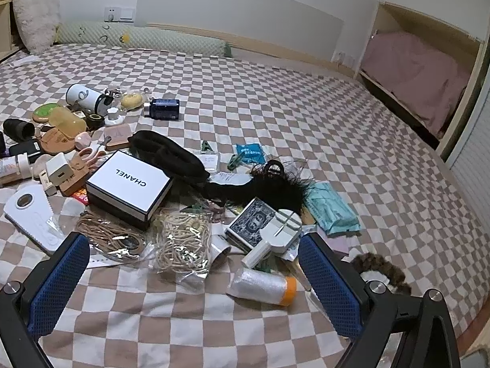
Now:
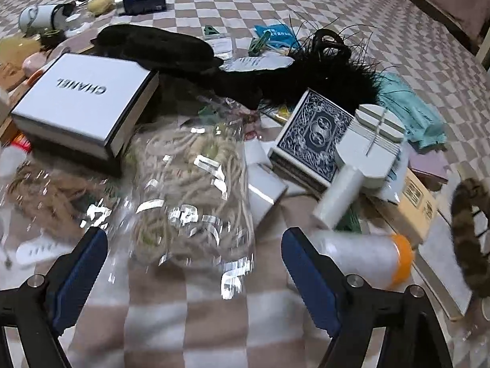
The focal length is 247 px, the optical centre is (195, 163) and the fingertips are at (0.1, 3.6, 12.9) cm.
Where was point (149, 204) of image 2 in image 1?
[167, 244]
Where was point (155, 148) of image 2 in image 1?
[170, 220]
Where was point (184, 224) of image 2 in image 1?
[181, 253]
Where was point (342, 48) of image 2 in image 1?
[282, 173]
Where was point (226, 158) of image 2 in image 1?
[202, 229]
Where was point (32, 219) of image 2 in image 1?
[95, 244]
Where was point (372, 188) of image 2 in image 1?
[278, 252]
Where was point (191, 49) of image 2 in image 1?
[193, 169]
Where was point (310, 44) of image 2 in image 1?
[262, 169]
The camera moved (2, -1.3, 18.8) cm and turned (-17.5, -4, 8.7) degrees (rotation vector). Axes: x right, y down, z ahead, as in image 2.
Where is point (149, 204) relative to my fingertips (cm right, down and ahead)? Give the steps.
In image 1: (167, 244)
Lens distortion: small
Without the rotation = (167, 244) rotated by (17.5, 4, -8.7) degrees = (192, 168)
Disparity in x = 192 - 149 = 43 px
Pixels from centre = 192 - 195 = -3 px
Depth = (focal length * move right - pixels from centre * move ahead) / disparity = (247 * 2 - (-3) * 18.8) / 43 = (494 - (-56.4)) / 43 = 550.4 / 43 = 12.8 cm
Right of the camera = (x - centre x) * depth / focal length = (149 - 195) * 12.8 / 247 = -2.4 cm
Down from the camera = (y - centre y) * depth / focal length = (204 - 163) * 12.8 / 247 = 2.1 cm
Offset = (right, down, depth) - fingertips = (-2.4, 2.1, 12.8) - (0.1, 3.6, 12.9) = (-2.5, -1.5, -0.1) cm
Is that point where the fingertips would close? maybe
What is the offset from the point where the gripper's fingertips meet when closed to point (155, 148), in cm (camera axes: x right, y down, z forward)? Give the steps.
In image 1: (170, 220)
Lens distortion: small
Without the rotation = (170, 220) rotated by (17.5, 4, -8.7) degrees = (191, 145)
Disparity in x = 191 - 155 = 36 px
Pixels from centre = 191 - 195 = -4 px
Depth = (focal length * move right - pixels from centre * move ahead) / disparity = (247 * 2 - (-4) * 18.8) / 36 = (494 - (-75.2)) / 36 = 569.2 / 36 = 15.8 cm
Right of the camera = (x - centre x) * depth / focal length = (155 - 195) * 15.8 / 247 = -2.6 cm
Down from the camera = (y - centre y) * depth / focal length = (148 - 163) * 15.8 / 247 = -1.0 cm
Offset = (right, down, depth) - fingertips = (-2.6, -1.0, 15.8) - (0.1, 3.6, 12.9) = (-2.7, -4.6, 2.9) cm
Is that point where the fingertips would close? no
